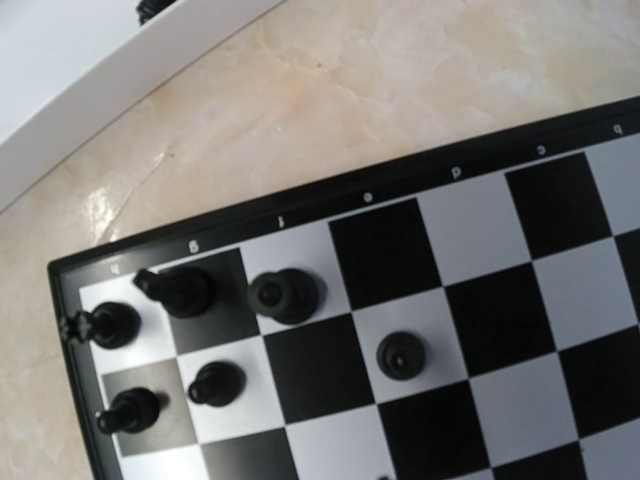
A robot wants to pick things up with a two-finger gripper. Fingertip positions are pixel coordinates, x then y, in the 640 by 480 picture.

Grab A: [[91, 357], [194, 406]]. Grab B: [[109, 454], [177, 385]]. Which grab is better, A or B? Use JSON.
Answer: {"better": "B", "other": "slips"}

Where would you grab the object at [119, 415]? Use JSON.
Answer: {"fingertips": [[81, 381], [181, 438]]}

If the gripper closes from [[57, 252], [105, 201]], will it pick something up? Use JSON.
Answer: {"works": false, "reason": "misses"}

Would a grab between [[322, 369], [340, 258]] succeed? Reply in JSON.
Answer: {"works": false, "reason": "misses"}

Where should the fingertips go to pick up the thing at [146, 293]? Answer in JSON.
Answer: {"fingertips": [[175, 348], [185, 242]]}

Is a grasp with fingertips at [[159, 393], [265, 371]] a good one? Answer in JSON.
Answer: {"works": true}

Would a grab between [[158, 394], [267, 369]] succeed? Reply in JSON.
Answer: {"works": true}

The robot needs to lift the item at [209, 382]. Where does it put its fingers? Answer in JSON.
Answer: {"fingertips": [[172, 397], [253, 370]]}

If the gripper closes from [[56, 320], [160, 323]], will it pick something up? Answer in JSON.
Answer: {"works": true}

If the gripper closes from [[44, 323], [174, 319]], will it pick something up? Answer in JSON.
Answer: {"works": false, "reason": "blocked"}

